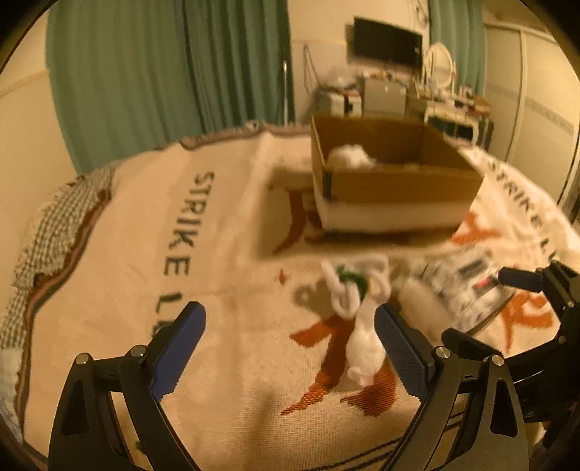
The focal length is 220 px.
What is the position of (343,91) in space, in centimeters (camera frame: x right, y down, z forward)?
(42.1, -115.3, 137.4)

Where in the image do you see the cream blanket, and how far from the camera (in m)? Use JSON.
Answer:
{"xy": [225, 254], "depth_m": 0.274}

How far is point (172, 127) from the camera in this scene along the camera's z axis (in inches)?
49.71

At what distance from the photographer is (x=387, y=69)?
1428 millimetres

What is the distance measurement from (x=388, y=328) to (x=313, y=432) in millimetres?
116

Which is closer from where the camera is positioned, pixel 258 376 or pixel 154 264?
pixel 258 376

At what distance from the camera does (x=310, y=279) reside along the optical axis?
0.238 meters

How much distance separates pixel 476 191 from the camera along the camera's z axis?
7.86 inches

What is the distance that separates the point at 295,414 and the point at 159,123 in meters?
1.550

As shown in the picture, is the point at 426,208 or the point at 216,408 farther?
the point at 426,208

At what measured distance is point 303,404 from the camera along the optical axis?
0.148 meters

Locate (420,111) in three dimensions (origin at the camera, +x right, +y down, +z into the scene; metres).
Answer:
(1.162, -1.154, 1.452)

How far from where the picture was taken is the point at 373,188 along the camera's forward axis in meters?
0.205

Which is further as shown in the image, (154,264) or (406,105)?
(406,105)

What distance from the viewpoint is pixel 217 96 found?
65.14 inches

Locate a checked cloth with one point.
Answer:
(54,225)

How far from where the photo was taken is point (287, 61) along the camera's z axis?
1475 mm

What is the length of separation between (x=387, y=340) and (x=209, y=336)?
0.587 feet

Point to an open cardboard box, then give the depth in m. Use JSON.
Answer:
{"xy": [395, 178], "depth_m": 0.194}

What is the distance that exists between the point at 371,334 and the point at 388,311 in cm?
8.4
